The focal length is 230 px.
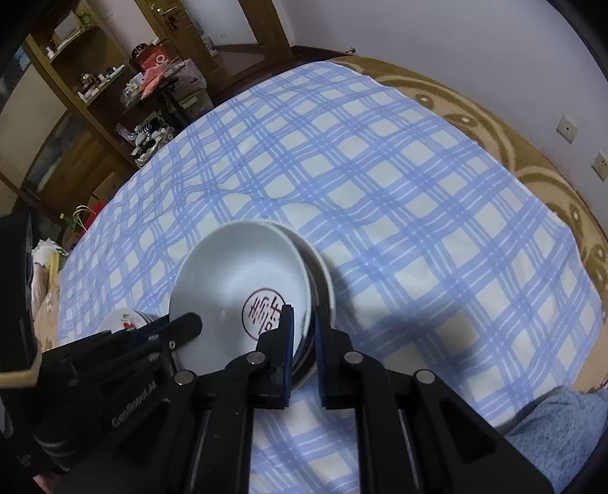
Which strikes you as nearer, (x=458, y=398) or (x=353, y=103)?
(x=458, y=398)

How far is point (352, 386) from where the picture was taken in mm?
69

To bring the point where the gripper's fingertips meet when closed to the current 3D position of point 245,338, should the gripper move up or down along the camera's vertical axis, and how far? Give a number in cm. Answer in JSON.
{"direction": "down", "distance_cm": 3.0}

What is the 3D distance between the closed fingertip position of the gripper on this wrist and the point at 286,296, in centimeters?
3.3

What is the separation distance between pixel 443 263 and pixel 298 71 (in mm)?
451

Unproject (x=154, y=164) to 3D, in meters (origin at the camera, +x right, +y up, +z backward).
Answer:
(-0.307, 0.179, -0.387)

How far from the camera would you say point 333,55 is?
125.6 cm

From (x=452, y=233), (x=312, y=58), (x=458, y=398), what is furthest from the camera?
(x=312, y=58)

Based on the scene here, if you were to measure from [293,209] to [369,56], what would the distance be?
146.4cm

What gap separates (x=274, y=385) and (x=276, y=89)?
45.4 centimetres

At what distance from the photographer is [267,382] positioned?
0.227 feet

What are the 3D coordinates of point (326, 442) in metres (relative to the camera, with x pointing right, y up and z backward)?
(0.019, -0.156, -0.144)

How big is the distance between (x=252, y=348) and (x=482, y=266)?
0.657ft

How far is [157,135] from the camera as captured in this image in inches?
40.16

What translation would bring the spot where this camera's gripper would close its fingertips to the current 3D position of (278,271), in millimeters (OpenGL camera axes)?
(-19, 23, -34)

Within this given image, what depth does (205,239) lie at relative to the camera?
6.40 inches

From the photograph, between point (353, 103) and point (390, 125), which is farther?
point (353, 103)

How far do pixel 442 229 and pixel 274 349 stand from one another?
0.562 ft

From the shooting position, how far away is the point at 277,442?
14.8cm

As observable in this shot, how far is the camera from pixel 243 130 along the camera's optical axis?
1.068 feet

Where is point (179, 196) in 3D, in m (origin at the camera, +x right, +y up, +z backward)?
(-0.180, 0.080, -0.298)

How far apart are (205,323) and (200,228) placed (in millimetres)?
133

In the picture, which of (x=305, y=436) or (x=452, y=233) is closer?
(x=305, y=436)

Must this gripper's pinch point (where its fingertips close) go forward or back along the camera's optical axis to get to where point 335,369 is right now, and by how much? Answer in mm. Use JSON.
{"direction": "back", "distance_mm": 53}

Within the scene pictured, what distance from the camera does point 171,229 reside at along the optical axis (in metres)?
0.270

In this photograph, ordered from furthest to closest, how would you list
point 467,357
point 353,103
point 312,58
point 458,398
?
point 312,58, point 353,103, point 467,357, point 458,398

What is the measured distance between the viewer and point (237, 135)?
0.326m
